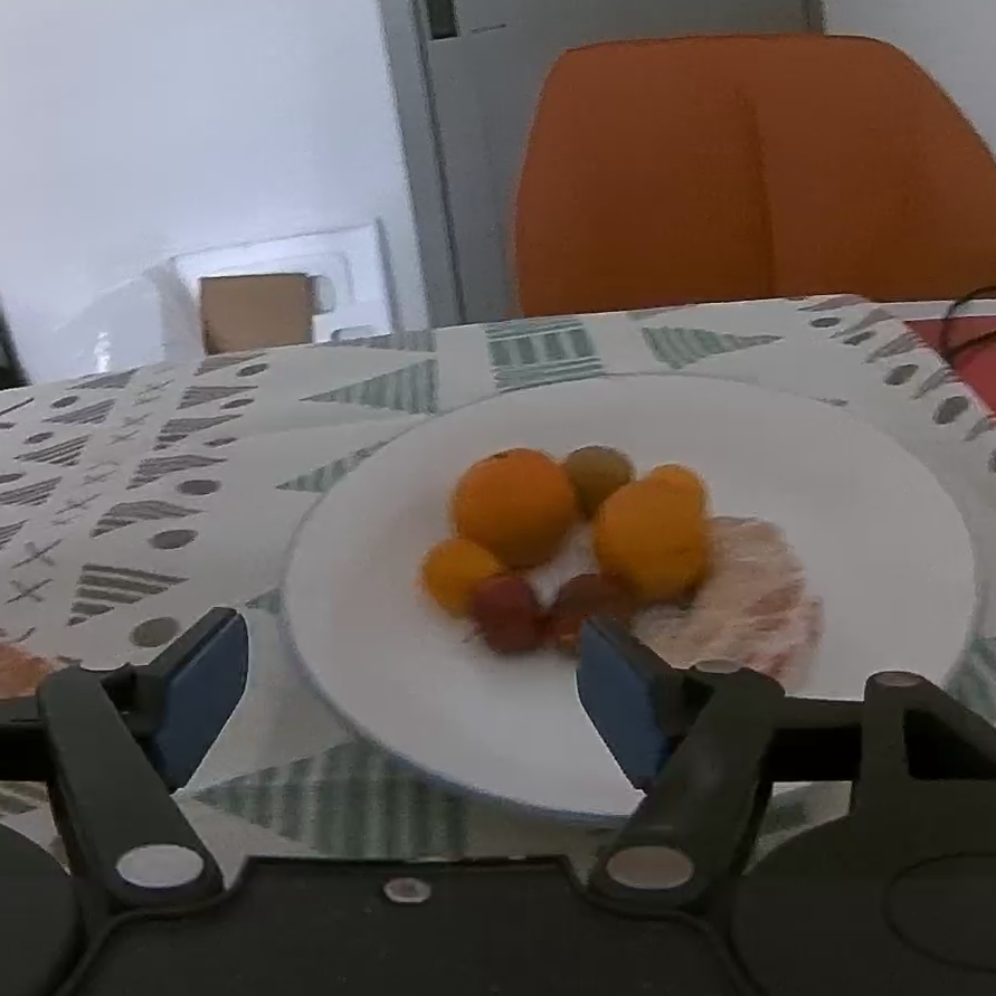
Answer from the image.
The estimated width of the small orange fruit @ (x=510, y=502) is 40 millimetres.
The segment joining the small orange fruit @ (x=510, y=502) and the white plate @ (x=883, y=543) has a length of 120 millimetres.
